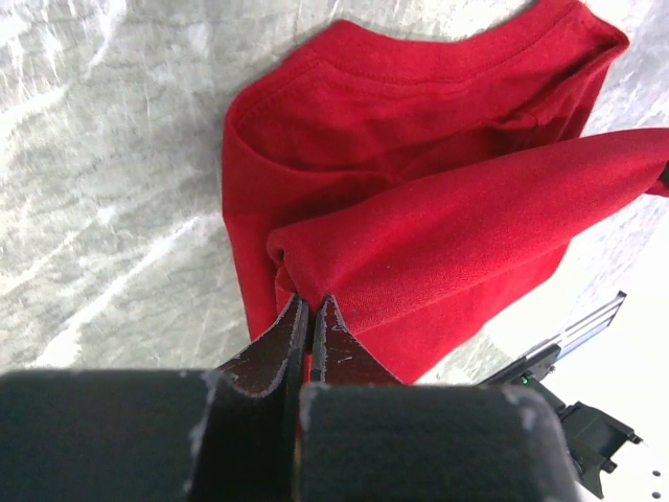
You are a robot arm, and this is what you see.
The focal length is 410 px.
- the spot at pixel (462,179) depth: 19.2 cm
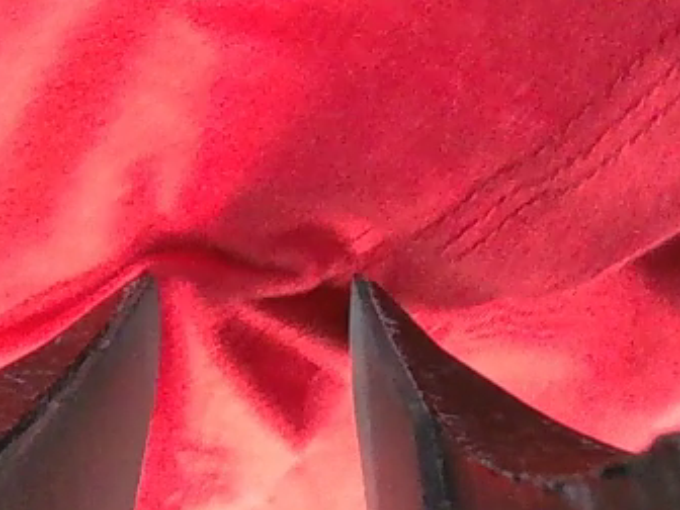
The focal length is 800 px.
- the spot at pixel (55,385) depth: 9.2 cm
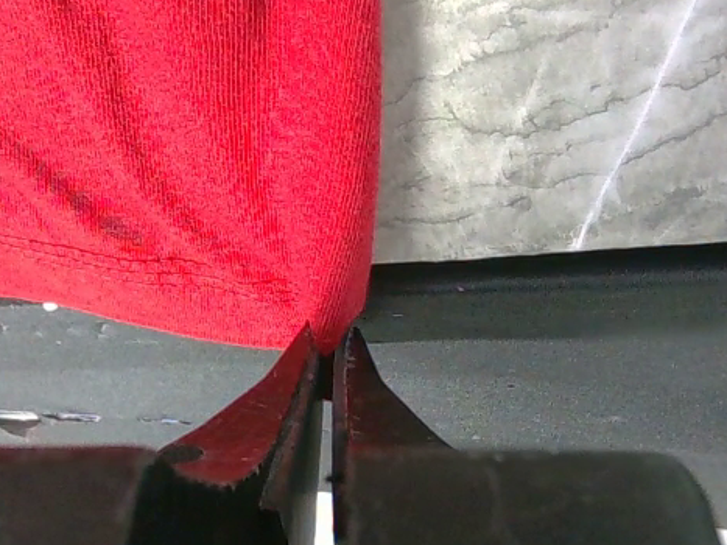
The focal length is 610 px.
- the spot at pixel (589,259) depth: 11.9 cm
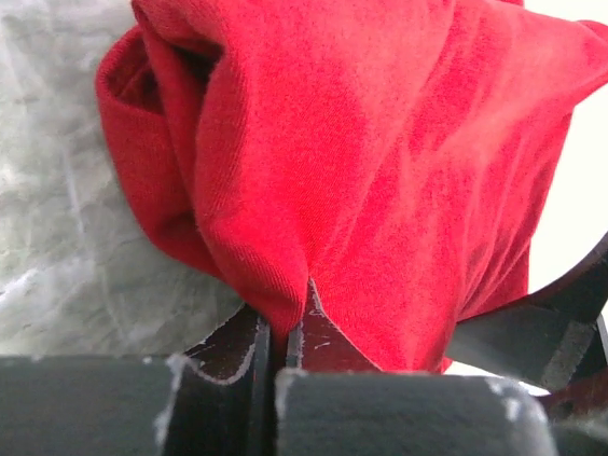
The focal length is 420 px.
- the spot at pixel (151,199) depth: 10.7 cm
